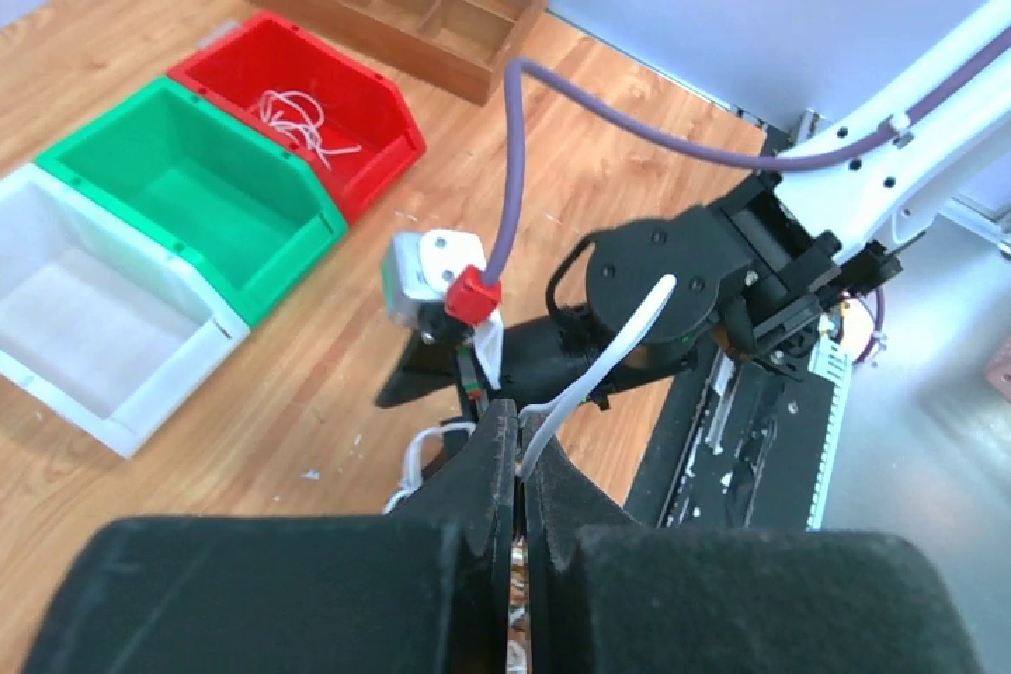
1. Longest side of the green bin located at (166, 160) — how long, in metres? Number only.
0.185
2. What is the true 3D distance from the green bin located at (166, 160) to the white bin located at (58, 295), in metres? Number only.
0.143
